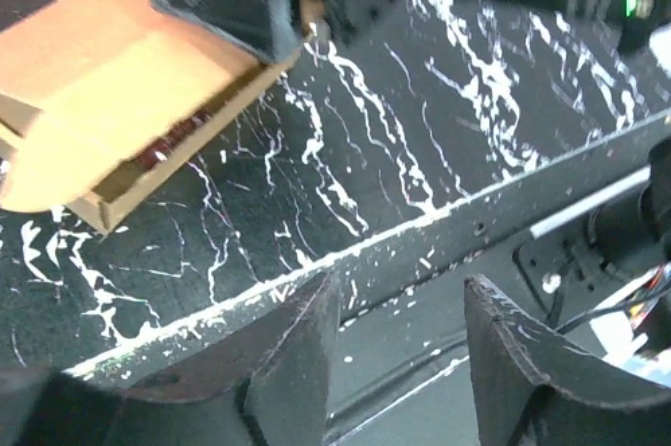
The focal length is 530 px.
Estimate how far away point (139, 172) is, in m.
0.29
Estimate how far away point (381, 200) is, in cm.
38.3
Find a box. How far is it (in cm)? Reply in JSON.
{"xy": [86, 83], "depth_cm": 20.2}
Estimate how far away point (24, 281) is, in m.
0.28
